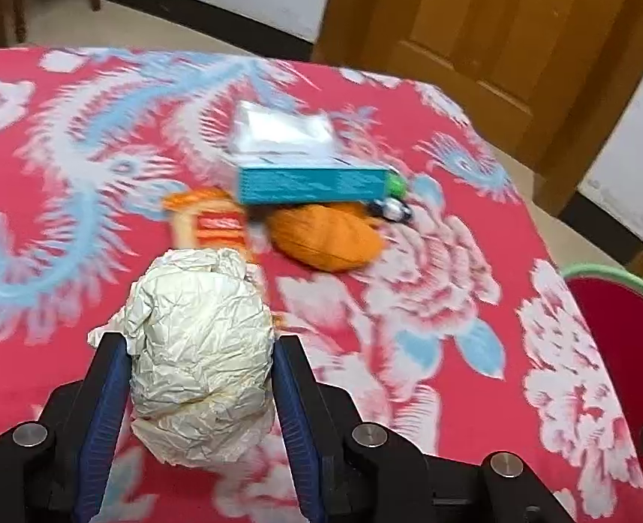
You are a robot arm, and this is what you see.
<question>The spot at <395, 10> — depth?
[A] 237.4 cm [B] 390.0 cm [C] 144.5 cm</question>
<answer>[C] 144.5 cm</answer>
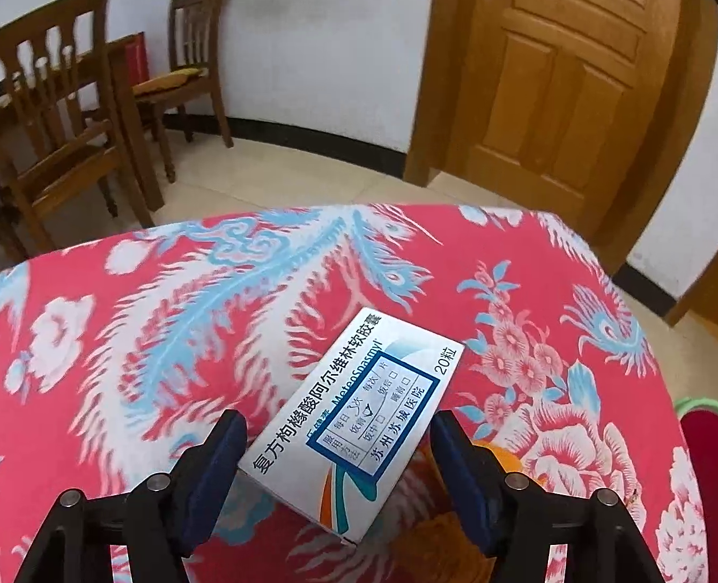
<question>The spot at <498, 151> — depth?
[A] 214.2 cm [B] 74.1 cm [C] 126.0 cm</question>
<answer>[C] 126.0 cm</answer>
